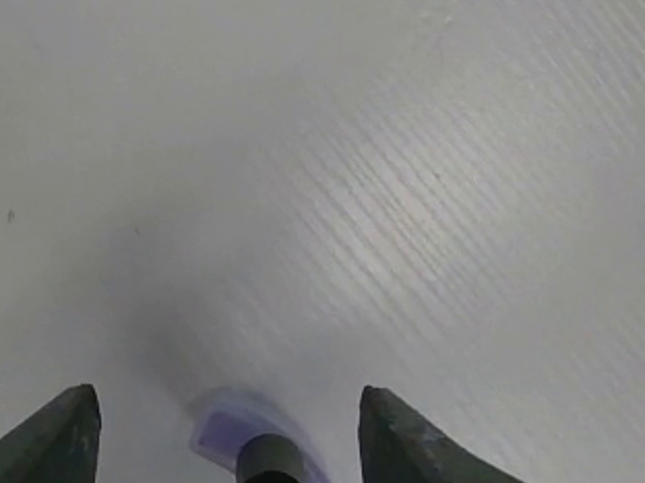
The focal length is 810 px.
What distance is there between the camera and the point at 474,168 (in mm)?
229

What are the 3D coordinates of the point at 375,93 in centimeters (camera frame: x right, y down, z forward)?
(1.4, -4.0, 22.8)

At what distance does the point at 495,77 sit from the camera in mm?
230

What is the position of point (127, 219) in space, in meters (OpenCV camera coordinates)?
(-0.054, -0.006, 0.222)

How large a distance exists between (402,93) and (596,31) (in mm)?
55

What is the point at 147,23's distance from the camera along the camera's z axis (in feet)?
0.73

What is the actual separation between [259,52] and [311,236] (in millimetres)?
52

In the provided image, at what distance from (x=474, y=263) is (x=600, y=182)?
0.132 feet

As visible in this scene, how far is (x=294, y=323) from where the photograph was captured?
0.738 ft

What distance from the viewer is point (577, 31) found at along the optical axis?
0.23 m

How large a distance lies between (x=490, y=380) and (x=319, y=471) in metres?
0.05

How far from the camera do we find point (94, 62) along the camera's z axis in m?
0.22

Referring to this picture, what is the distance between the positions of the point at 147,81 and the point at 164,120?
0.01 meters

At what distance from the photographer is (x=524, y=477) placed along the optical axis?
228mm

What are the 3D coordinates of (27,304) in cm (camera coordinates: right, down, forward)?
(-8.3, 1.8, 22.0)

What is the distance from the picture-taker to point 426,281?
0.23 meters

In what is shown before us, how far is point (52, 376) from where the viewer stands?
0.722 feet

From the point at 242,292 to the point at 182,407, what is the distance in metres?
0.04
